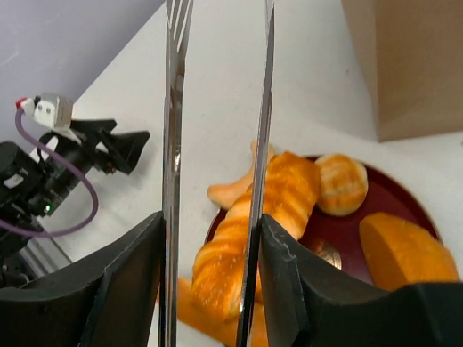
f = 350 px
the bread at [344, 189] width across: 0.059 m.
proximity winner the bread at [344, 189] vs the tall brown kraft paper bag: The tall brown kraft paper bag.
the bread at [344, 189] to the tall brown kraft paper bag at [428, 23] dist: 0.201 m.
